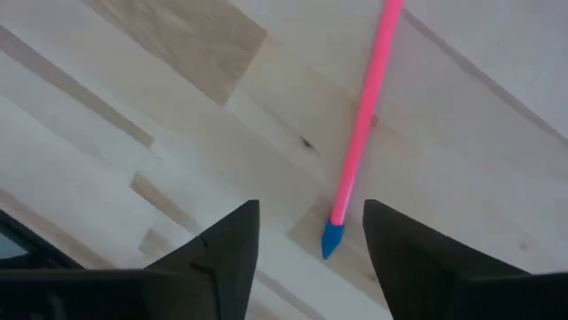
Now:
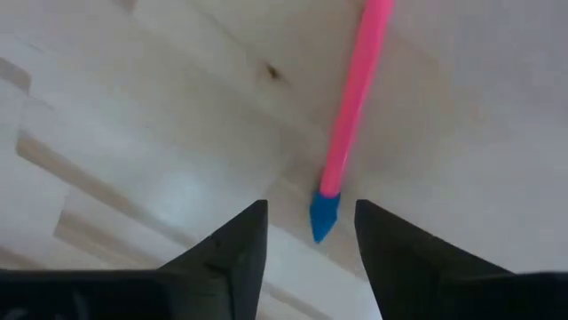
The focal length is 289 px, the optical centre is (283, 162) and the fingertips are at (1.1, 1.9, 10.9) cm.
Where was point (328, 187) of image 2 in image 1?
[335, 217]
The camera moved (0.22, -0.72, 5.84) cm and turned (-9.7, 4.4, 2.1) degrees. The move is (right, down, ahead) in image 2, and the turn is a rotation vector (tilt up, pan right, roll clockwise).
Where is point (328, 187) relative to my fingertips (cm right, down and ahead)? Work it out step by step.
In image 1: (335, 217)
Lens distortion: small
With the camera's turn undone = (335, 217) rotated by (9.7, -4.4, -2.1) degrees = (313, 166)
Disparity in y = 166 − 187 = -21 px
Pixels from centre = 166 − 162 = 4 px
Depth = (focal length × move down − pixels from centre × move ahead) ÷ disparity = (289 × (-0.72) − 4 × 5.84) ÷ (-21) = (-208.08 − 23.36) ÷ (-21) = -231.44 ÷ (-21) = 11.0 cm
Right of the camera = (x − centre x) × depth ÷ focal length = (328 − 283) × 11.0 ÷ 289 = 1.7 cm
Down from the camera = (y − centre y) × depth ÷ focal length = (187 − 162) × 11.0 ÷ 289 = 1.0 cm
From the fingertips = (right, down, depth) − fingertips = (1.7, 1.0, 11.0) − (1.1, 1.9, 10.9) = (0.6, -0.9, 0.1) cm
Would the fingertips close on that exact spot? yes
